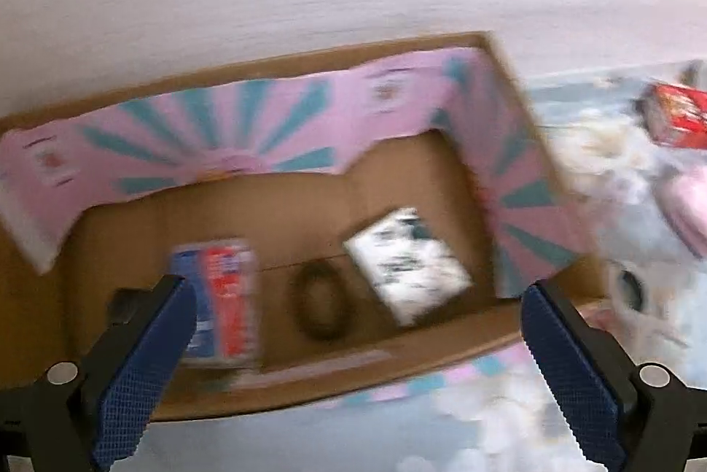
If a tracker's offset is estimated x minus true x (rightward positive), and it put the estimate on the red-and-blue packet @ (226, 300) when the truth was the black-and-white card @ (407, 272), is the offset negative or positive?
negative

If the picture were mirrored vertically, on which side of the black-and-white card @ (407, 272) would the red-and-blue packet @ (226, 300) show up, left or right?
left

